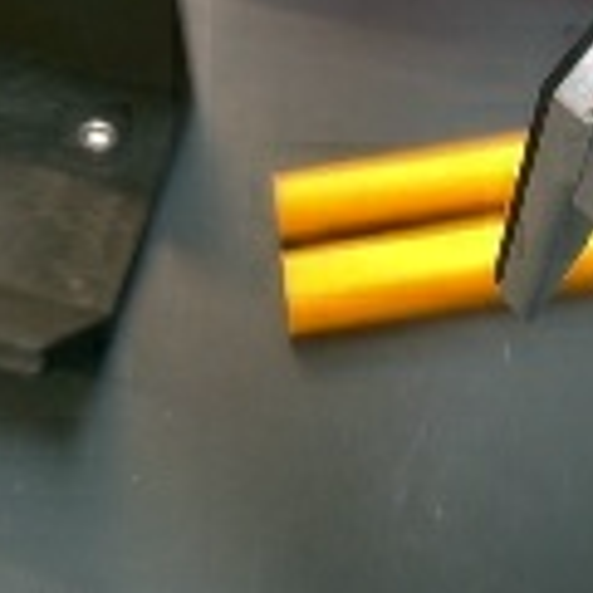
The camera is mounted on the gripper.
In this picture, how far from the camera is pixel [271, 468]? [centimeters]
22.0 centimeters
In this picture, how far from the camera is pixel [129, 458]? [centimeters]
22.3 centimeters
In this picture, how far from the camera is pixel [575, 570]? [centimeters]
20.5 centimeters
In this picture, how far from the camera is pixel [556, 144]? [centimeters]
11.5 centimeters
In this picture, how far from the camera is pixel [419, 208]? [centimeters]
24.3 centimeters
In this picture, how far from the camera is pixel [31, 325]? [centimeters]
21.0 centimeters
